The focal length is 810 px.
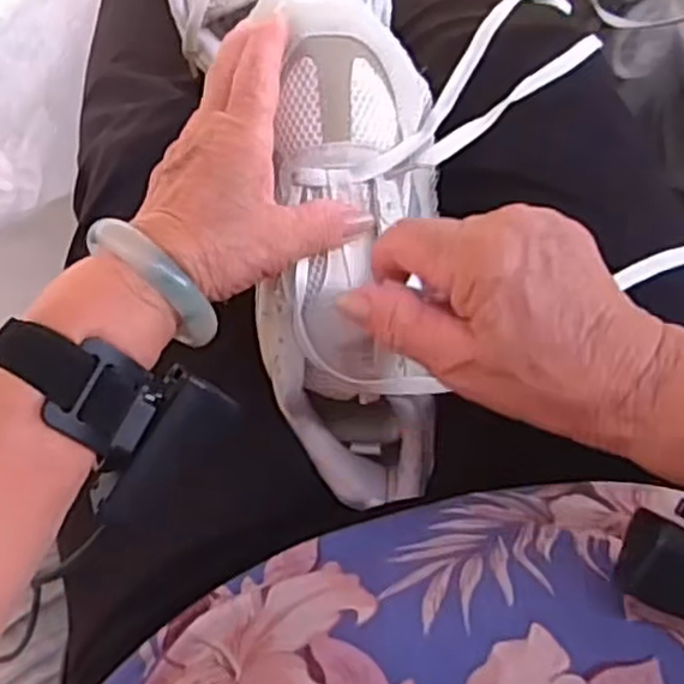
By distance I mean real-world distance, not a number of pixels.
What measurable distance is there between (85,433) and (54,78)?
44.5cm

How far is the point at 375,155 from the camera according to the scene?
37.8 centimetres

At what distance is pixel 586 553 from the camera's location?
0.33 metres

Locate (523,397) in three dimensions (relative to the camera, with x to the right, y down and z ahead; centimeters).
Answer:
(6.1, 1.8, 28.3)

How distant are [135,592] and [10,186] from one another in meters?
0.36

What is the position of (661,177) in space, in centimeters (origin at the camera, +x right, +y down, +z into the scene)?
(27.6, -14.6, 72.3)

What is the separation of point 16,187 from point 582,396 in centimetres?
48.1

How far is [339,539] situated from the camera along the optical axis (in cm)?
36.3

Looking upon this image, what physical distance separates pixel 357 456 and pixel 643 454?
184 millimetres

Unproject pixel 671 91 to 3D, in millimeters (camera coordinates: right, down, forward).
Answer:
(260, -202, 660)

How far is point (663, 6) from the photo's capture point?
0.59 m

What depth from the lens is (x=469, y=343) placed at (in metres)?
0.28

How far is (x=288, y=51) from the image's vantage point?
36.9 cm

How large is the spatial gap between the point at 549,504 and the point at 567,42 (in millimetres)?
237

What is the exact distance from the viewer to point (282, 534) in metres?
0.39

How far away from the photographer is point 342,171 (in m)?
0.38

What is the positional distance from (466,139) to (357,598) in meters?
0.21

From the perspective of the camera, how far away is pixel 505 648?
11.28 inches
